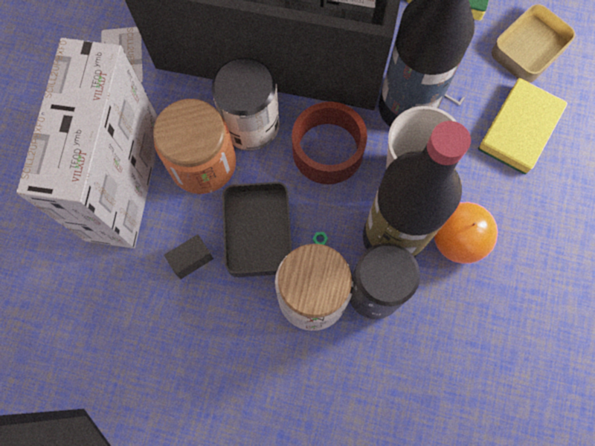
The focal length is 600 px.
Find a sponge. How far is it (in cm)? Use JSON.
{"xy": [522, 126], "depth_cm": 76.3}
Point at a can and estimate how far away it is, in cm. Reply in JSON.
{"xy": [384, 280], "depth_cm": 61.3}
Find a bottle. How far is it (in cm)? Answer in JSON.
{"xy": [419, 192], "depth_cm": 53.0}
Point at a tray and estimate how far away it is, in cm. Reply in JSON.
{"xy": [532, 43], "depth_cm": 82.0}
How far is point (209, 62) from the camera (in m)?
0.769
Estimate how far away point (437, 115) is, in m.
0.679
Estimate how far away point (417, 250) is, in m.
0.676
